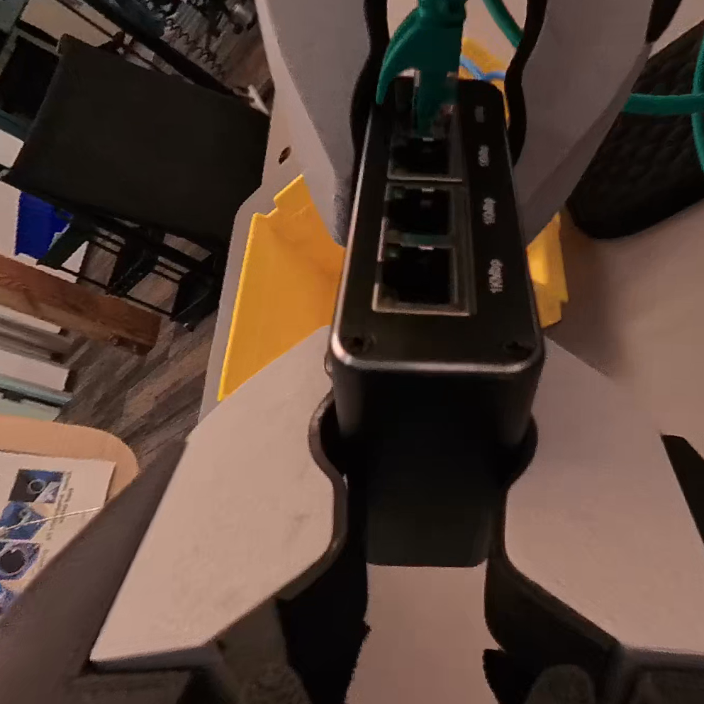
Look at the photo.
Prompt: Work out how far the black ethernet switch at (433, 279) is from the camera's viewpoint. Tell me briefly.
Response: The camera is separated from the black ethernet switch at (433, 279) by 8.3 centimeters.

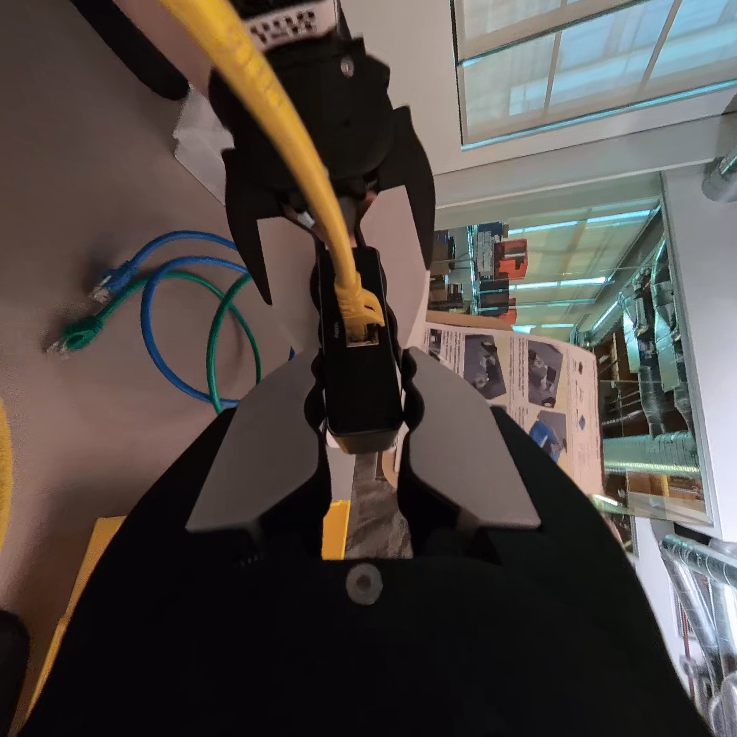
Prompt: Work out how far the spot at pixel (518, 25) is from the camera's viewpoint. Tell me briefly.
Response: The camera is separated from the spot at pixel (518, 25) by 217.9 centimeters.

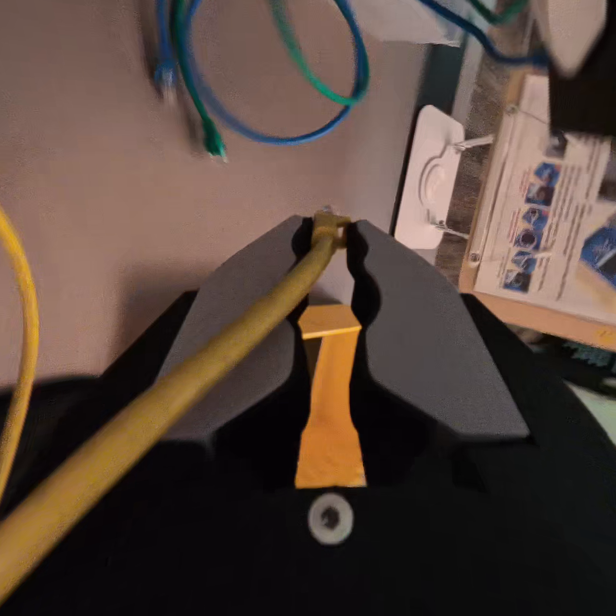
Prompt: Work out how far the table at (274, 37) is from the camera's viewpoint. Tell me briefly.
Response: The camera is separated from the table at (274, 37) by 33.5 centimeters.

